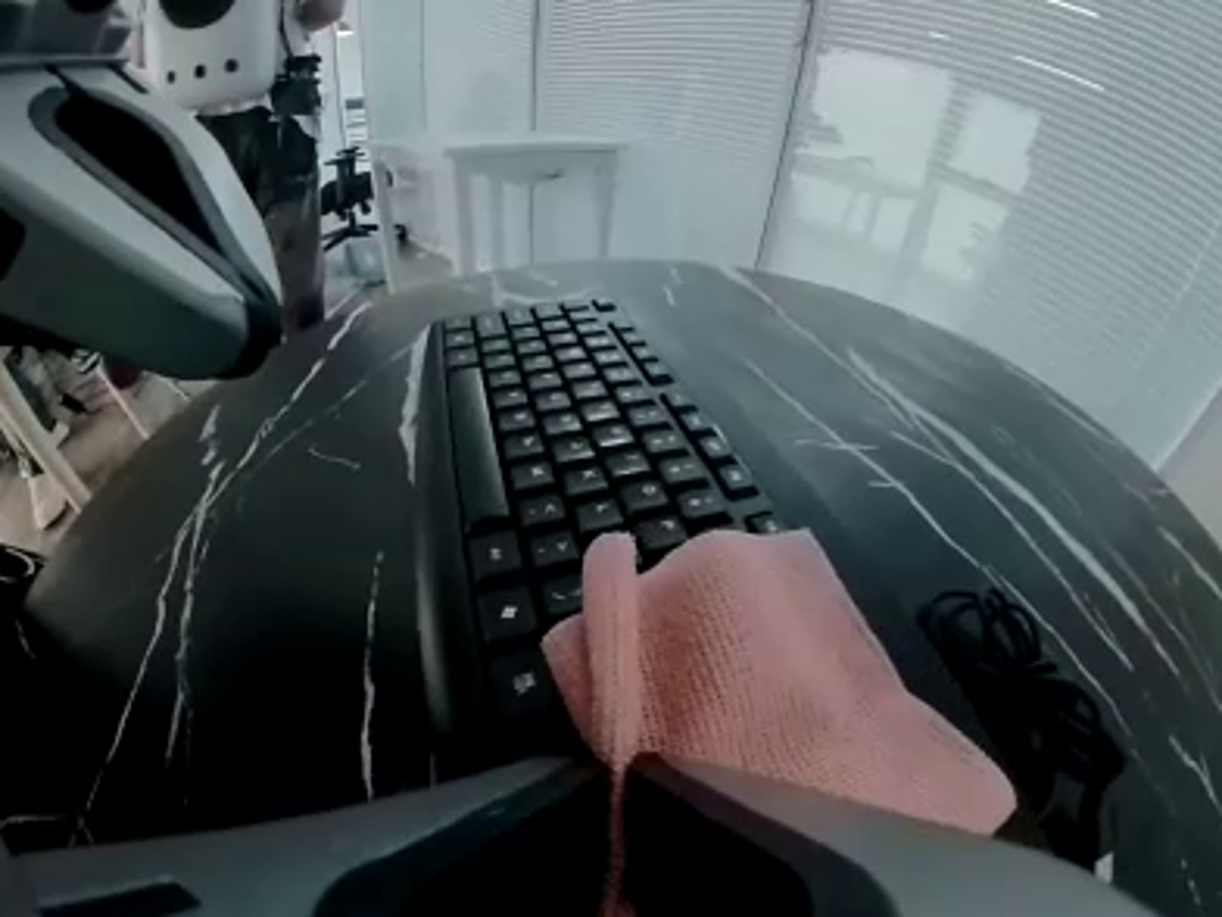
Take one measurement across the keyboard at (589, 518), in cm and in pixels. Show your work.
True size ≈ 13.3 cm
Edges: (419, 553), (758, 485)
Apparent size = sqrt((758 - 419)^2 + (553 - 485)^2) = 346 px
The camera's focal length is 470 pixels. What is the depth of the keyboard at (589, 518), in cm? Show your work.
Depth = focal length * true size / apparent size = 470 * 13.3 / 346 = 18.1 cm
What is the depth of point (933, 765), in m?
0.11
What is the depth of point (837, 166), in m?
0.90
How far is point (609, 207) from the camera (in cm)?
139.9
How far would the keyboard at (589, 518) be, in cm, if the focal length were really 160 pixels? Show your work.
Depth = focal length * true size / apparent size = 160 * 13.3 / 346 = 6.2 cm
